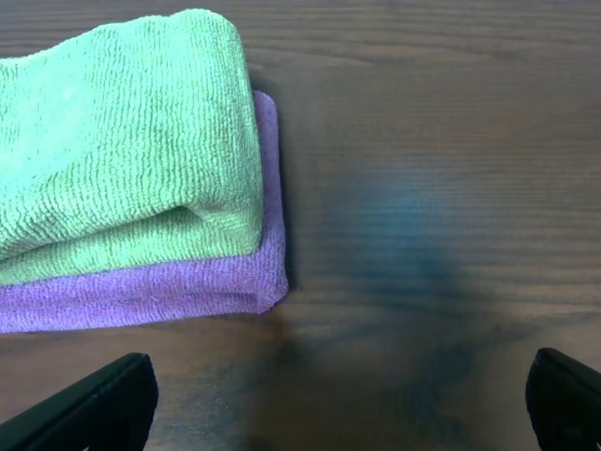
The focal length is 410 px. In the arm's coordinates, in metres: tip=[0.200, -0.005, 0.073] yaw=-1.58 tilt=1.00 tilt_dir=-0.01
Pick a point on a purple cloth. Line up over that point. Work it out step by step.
Purple cloth: at (173, 290)
Where the gripper would land: (330, 414)
Gap right in the image ≈ -0.065 m
Gap up in the image ≈ 0.044 m
Image right, in the arm's axes = (cos(yaw), sin(yaw)) = (cos(-1.58), sin(-1.58)) = (-0.009, -1.000)
Image up, in the arm's axes = (-sin(yaw), cos(yaw)) = (1.000, -0.009)
Move = gap right × image right + gap up × image up = -0.065 × (-0.009, -1.000) + 0.044 × (1.000, -0.009) = (0.045, 0.065) m
Target = tip + move = (0.200, -0.005) + (0.045, 0.065) = (0.245, 0.060) m
Length of the move = √(0.045² + 0.065²) = 0.079 m
Lined up before the move (within 0.02 m)? 0.079 ≥ 0.02, so no
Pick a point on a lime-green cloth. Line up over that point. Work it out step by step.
Lime-green cloth: at (95, 154)
Where the gripper would land: (330, 414)
Gap right in the image ≈ -0.079 m
Gap up in the image ≈ 0.069 m
Image right, in the arm's axes = (cos(yaw), sin(yaw)) = (cos(-1.58), sin(-1.58)) = (-0.009, -1.000)
Image up, in the arm's axes = (-sin(yaw), cos(yaw)) = (1.000, -0.009)
Move = gap right × image right + gap up × image up = -0.079 × (-0.009, -1.000) + 0.069 × (1.000, -0.009) = (0.070, 0.078) m
Target = tip + move = (0.200, -0.005) + (0.070, 0.078) = (0.270, 0.073) m
Length of the move = √(0.070² + 0.078²) = 0.105 m
Lined up before the move (within 0.02 m)? 0.105 ≥ 0.02, so no
